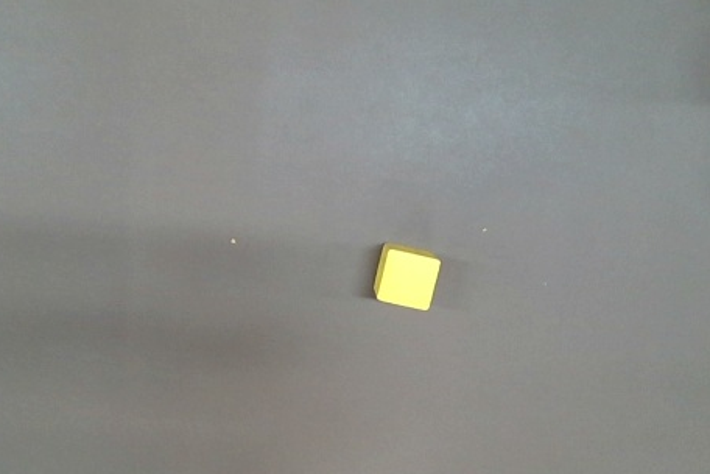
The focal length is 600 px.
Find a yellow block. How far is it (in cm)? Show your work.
Pixel: (407, 270)
Opposite edges: (378, 270), (434, 284)
Size in pixels = √((434 - 378)² + (284 - 270)²) = 58 px
Actual size ≈ 5.3 cm
Depth = focal length × actual size / size in pixels = 600 × 5.3 / 58 = 54.8 cm
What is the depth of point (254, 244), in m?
0.603
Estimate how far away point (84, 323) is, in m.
0.630
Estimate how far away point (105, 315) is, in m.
0.627
